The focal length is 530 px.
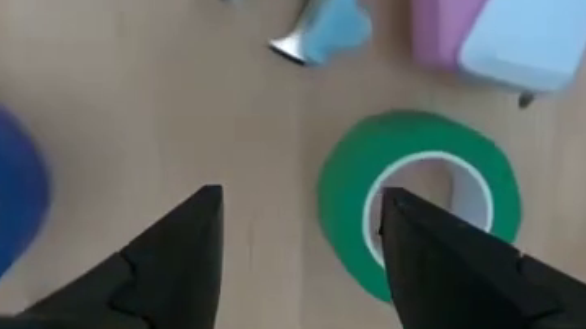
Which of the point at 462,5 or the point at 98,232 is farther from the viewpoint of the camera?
the point at 98,232

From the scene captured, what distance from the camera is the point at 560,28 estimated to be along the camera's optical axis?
0.150 meters

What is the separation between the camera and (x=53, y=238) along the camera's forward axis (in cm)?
17.5

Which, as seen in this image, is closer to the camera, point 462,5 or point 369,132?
point 462,5

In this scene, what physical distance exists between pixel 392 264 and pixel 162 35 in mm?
108

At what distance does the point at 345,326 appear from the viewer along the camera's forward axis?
0.201 m

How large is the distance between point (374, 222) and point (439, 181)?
2.8cm

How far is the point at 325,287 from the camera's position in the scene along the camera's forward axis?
19.6cm

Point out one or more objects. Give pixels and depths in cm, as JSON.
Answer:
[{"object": "green tape roll", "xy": [351, 191], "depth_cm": 17.4}, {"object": "light-blue staple remover", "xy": [343, 2], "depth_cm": 15.5}]

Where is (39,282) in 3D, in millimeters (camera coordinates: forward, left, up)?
(178, 86, -40)

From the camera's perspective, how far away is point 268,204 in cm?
18.5

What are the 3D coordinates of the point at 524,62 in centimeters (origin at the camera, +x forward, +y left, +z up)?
(15.5, -6.6, 3.0)

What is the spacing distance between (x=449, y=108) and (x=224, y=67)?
0.263ft

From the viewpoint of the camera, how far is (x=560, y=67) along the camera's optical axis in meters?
0.156

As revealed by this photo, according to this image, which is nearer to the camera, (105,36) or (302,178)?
(105,36)

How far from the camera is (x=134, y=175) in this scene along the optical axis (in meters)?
0.175

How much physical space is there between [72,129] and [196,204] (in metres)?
0.094

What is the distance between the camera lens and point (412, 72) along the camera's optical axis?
18.4 centimetres
